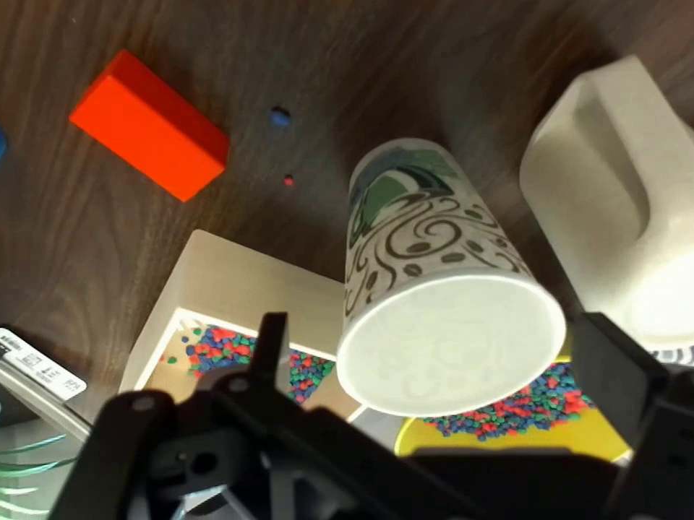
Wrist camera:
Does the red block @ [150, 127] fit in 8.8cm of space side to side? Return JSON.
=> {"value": true}
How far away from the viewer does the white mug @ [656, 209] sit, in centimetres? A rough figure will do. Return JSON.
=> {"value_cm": 19}
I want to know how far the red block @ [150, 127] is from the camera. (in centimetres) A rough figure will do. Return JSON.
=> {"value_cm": 22}
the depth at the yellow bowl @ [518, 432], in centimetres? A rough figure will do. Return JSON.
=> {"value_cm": 42}
